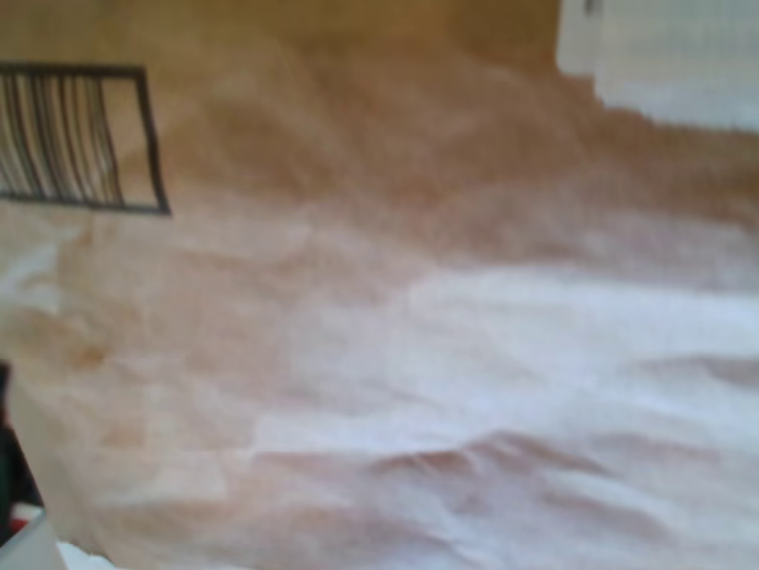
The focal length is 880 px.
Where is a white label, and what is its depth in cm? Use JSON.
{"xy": [723, 52], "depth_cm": 17.6}
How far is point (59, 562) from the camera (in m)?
0.491
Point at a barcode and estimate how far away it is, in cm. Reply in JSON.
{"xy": [73, 139], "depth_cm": 22.8}
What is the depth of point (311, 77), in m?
0.201
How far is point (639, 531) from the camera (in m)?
0.271
